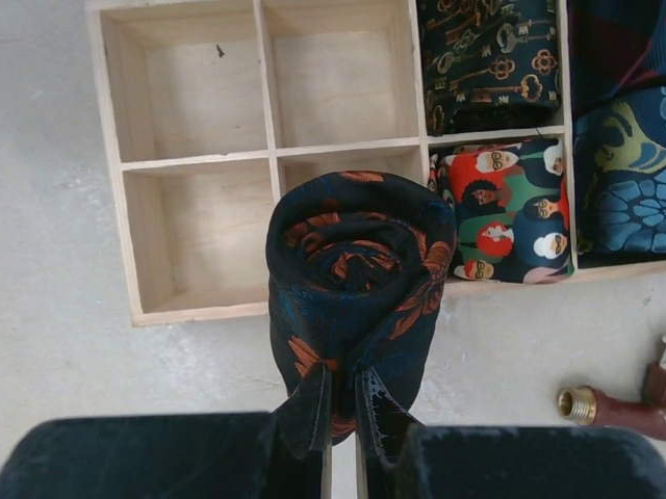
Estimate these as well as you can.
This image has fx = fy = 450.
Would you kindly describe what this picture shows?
A black gripper holds a dark rolled cloth with orange flowers over a pale wooden divided box, where some compartments hold patterned fabrics and others are empty.
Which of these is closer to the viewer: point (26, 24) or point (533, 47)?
Point (533, 47)
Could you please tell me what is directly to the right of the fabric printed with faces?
A blue and green patterned fabric is in the compartment to its right.
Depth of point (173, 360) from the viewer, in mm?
288 millimetres
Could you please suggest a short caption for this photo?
Gripper holding rolled floral fabric
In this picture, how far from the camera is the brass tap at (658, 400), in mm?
275 millimetres
